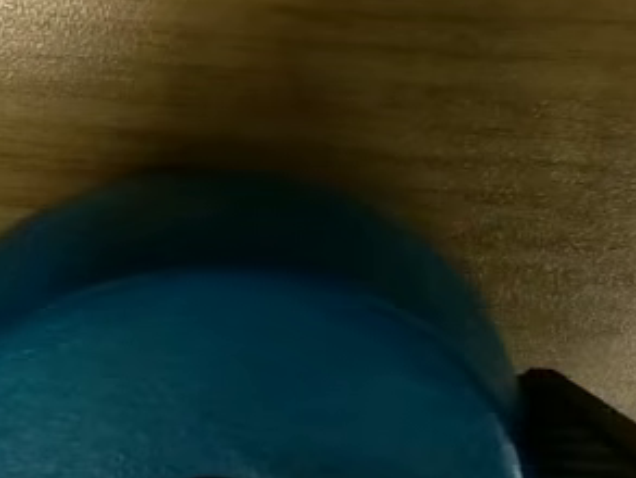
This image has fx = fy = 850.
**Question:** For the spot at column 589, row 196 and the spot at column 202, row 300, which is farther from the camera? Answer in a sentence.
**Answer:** Of the spot at column 589, row 196 and the spot at column 202, row 300, the camera is farther from the spot at column 589, row 196.

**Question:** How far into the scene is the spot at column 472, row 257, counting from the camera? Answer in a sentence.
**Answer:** Looking through the camera, the spot at column 472, row 257 is about 9.7 cm away.

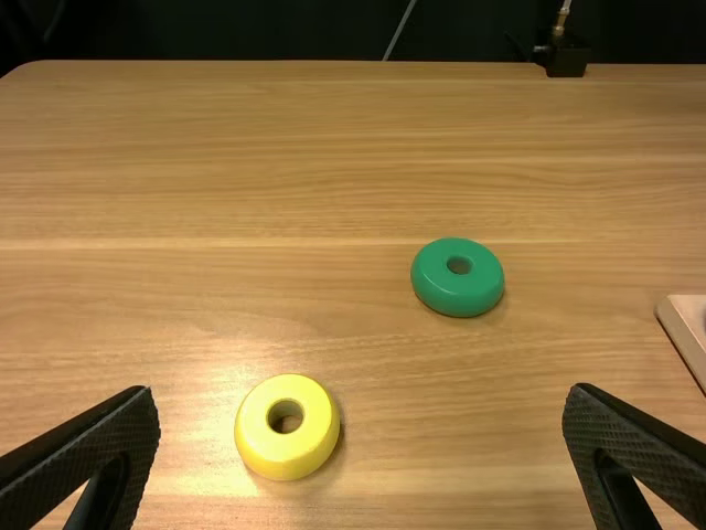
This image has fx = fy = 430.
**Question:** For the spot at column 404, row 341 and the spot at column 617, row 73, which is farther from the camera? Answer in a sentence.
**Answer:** Of the spot at column 404, row 341 and the spot at column 617, row 73, the camera is farther from the spot at column 617, row 73.

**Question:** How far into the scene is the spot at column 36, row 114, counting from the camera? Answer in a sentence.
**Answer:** Looking through the camera, the spot at column 36, row 114 is about 44.2 cm away.

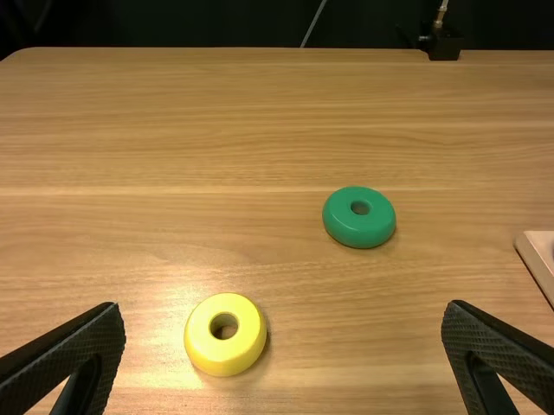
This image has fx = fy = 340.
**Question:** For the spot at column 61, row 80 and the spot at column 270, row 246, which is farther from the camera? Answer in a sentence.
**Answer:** Of the spot at column 61, row 80 and the spot at column 270, row 246, the camera is farther from the spot at column 61, row 80.

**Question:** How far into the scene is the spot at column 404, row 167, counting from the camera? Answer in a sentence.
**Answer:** Looking through the camera, the spot at column 404, row 167 is about 33.6 cm away.

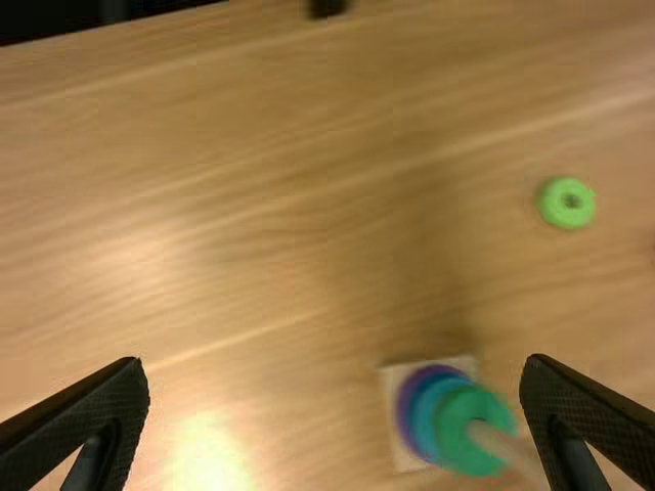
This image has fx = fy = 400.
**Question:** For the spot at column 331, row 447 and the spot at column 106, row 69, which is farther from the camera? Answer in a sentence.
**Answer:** Of the spot at column 331, row 447 and the spot at column 106, row 69, the camera is farther from the spot at column 106, row 69.

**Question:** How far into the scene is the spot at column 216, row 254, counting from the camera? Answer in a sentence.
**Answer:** Looking through the camera, the spot at column 216, row 254 is about 37.1 cm away.

